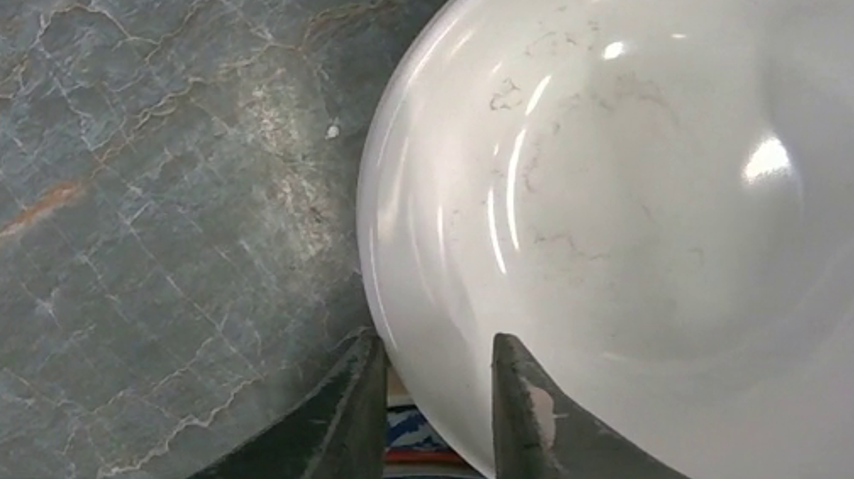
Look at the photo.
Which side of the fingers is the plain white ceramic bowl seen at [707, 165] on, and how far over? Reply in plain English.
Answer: It comes to 0.058 meters right.
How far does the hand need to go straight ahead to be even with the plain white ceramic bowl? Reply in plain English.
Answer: The plain white ceramic bowl: 0.034 meters.
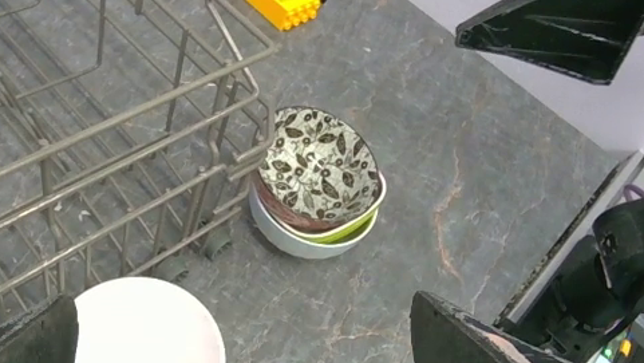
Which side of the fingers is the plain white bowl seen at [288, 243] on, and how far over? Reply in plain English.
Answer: It comes to 0.038 meters right.
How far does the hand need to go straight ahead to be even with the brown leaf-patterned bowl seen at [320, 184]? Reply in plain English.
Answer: The brown leaf-patterned bowl seen at [320, 184]: 0.295 meters.
